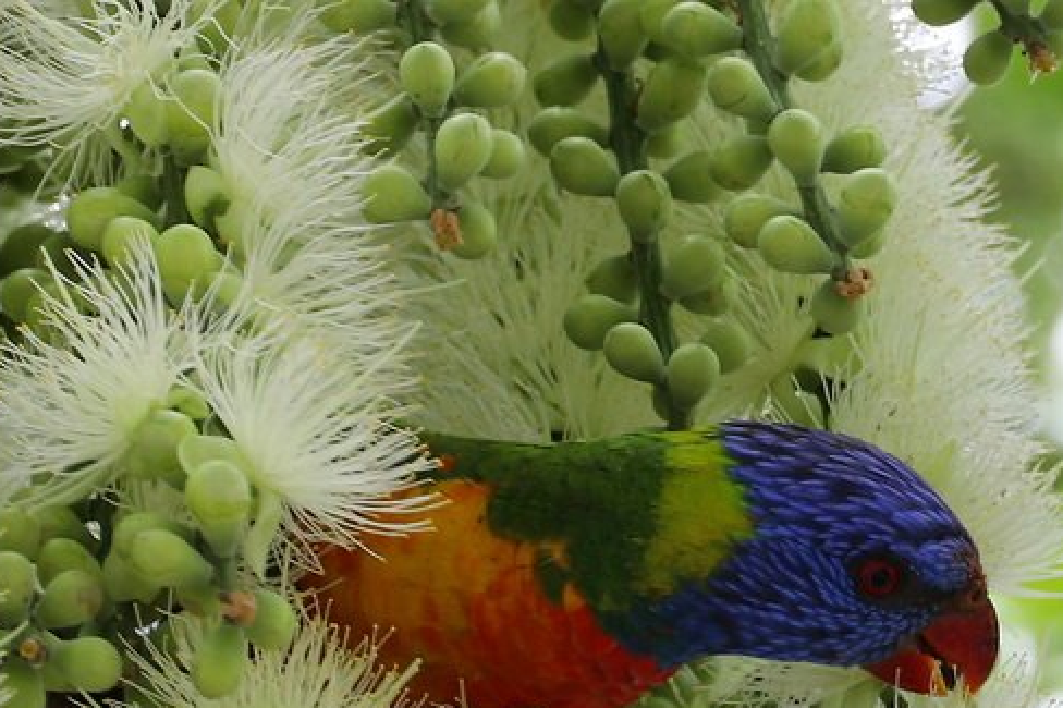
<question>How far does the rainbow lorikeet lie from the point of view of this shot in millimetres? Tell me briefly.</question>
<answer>Roughly 560 millimeters from the viewpoint.</answer>
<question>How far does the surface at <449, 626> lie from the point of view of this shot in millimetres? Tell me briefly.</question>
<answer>Roughly 557 millimeters from the viewpoint.</answer>
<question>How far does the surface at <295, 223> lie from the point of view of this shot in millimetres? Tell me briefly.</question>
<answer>Roughly 502 millimeters from the viewpoint.</answer>
